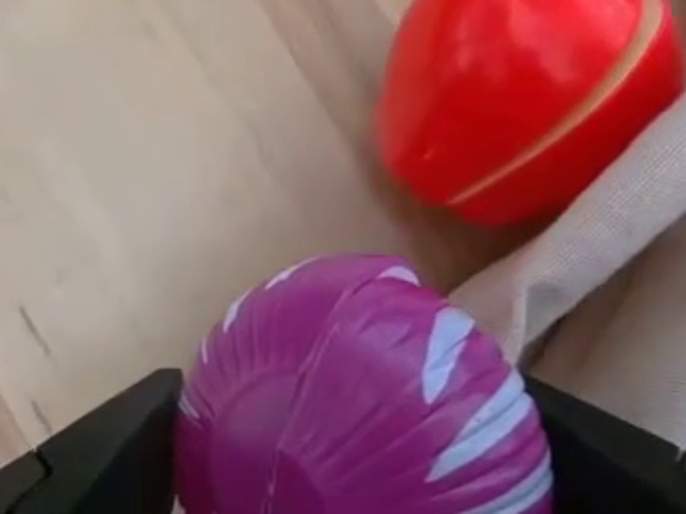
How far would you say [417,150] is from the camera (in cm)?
14.0

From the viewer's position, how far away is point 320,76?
0.171 metres

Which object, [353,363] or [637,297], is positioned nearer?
[353,363]

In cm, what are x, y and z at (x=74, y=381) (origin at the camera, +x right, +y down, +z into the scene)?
(-6.8, 3.2, 15.7)

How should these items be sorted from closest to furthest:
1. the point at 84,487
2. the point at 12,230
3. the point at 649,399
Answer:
the point at 84,487 < the point at 649,399 < the point at 12,230

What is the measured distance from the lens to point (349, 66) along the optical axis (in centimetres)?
17.2

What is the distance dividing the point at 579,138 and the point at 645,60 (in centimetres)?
1.7

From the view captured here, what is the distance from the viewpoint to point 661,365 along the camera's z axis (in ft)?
0.430

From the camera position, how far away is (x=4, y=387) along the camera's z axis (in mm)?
155

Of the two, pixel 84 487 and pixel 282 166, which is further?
pixel 282 166

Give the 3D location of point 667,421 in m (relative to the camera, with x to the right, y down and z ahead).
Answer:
(0.063, 0.032, 0.131)

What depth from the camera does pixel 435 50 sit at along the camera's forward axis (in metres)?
0.132

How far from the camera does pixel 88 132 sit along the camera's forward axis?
16.2 cm

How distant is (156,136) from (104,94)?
0.056ft

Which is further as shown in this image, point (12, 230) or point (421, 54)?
point (12, 230)

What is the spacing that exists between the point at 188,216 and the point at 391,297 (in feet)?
0.309

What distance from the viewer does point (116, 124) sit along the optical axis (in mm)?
163

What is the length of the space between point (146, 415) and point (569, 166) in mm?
97

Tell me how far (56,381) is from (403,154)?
0.102 meters

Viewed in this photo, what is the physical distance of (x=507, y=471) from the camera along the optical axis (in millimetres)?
77

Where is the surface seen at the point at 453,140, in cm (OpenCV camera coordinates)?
(2.2, -2.4, 13.5)

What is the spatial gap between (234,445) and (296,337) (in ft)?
0.052

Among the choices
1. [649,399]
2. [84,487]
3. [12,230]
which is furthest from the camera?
[12,230]
